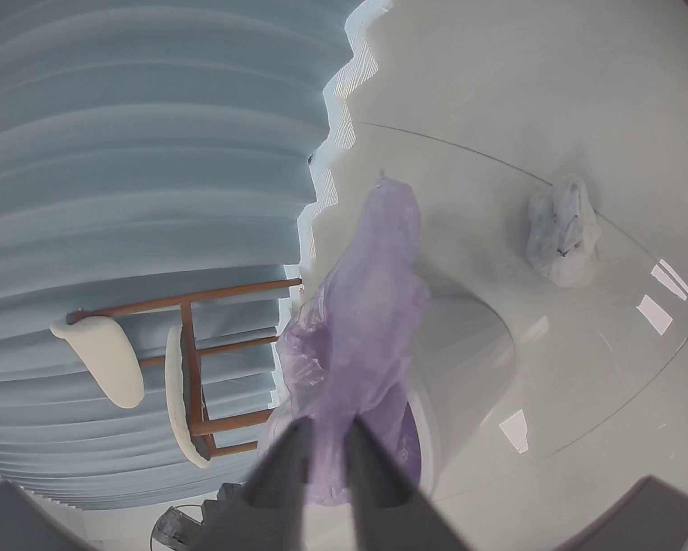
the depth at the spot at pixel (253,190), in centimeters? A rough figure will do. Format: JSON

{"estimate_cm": 52}

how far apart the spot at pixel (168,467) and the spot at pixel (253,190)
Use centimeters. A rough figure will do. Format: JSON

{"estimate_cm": 203}

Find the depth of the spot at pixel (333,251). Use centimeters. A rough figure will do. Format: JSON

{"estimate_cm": 61}

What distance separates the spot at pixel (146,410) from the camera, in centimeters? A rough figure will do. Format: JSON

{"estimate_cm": 72}

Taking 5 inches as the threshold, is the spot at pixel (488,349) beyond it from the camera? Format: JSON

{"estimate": true}

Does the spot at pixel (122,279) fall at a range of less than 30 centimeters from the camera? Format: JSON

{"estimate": false}

